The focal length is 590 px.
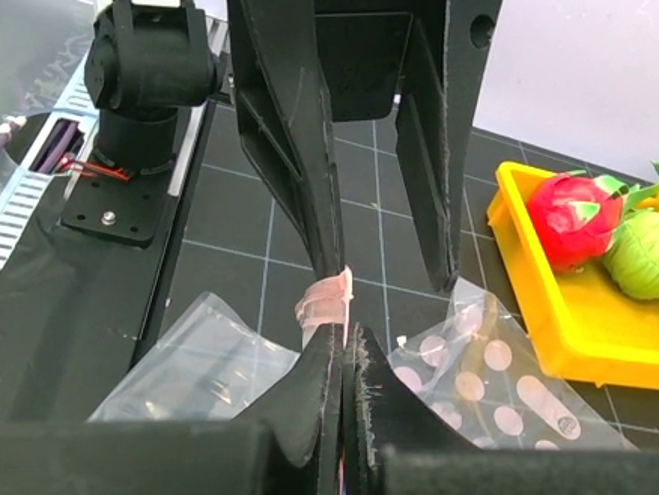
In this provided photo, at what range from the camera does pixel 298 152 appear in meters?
0.175

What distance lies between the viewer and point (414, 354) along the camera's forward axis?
0.481 meters

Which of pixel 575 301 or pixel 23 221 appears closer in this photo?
pixel 23 221

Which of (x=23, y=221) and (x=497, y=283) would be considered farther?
(x=497, y=283)

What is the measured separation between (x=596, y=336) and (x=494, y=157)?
28.2 cm

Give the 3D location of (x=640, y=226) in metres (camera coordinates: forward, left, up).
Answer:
(0.590, -0.319, 0.022)

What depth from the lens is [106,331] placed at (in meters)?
0.410

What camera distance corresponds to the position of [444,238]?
0.189 meters

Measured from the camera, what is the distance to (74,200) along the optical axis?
473 millimetres

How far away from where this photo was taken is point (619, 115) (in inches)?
32.44

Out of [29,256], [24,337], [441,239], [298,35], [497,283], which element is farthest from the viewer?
[497,283]

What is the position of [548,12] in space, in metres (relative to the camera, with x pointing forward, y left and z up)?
(0.725, -0.271, 0.290)

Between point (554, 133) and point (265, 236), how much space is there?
522 mm

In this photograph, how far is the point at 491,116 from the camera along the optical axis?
826mm

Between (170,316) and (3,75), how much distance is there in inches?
11.93

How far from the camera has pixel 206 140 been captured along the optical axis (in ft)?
1.946

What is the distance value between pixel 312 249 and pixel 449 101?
0.211 ft

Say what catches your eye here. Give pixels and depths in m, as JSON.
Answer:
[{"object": "green round fruit", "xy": [650, 255], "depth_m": 0.578}, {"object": "dragon fruit toy", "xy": [572, 212], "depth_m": 0.552}]
